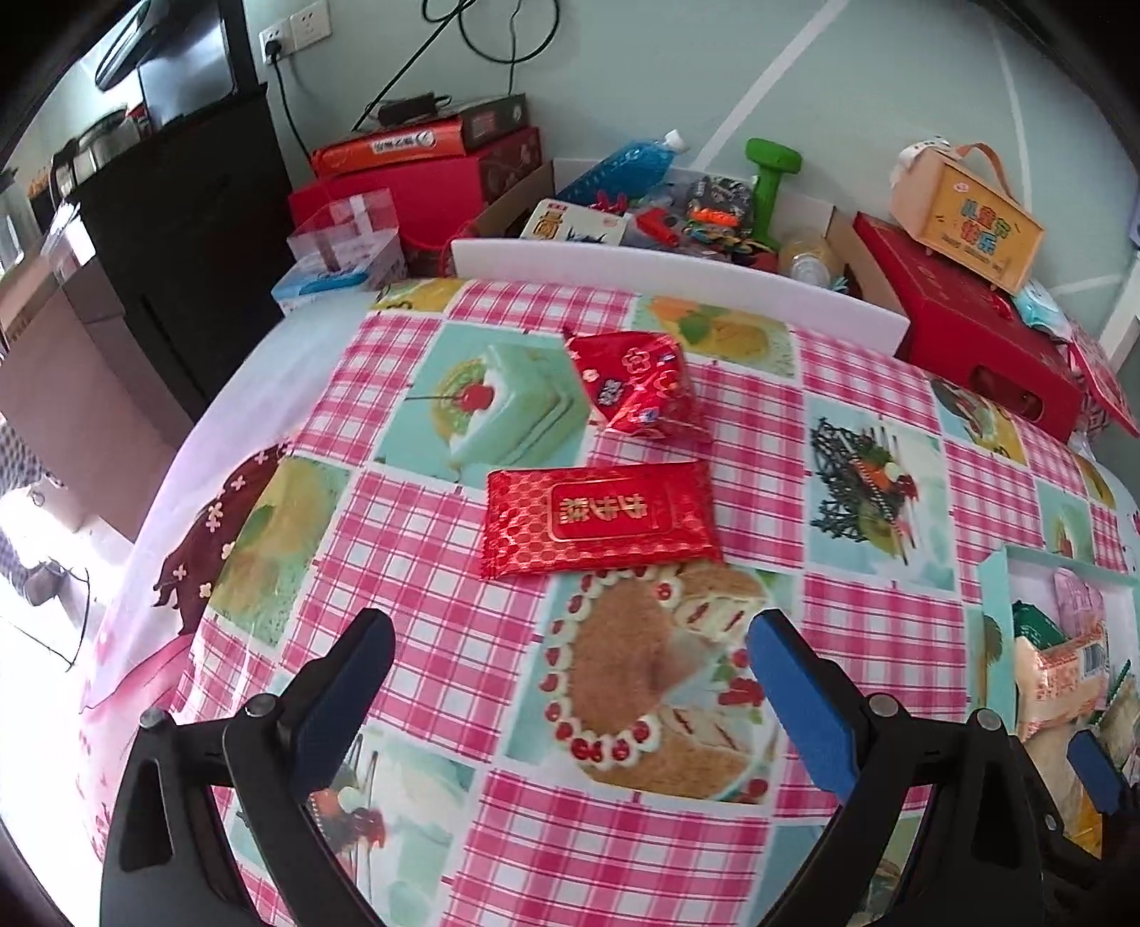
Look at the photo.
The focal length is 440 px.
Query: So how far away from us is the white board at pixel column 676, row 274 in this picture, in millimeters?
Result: 310 mm.
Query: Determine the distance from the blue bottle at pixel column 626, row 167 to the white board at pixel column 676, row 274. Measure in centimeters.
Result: 25.5 cm.
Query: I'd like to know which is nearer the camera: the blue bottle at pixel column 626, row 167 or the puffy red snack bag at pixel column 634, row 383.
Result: The puffy red snack bag.
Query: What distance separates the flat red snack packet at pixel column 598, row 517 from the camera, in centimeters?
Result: 21.0 cm.
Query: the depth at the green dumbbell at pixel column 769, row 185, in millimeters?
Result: 412 mm.
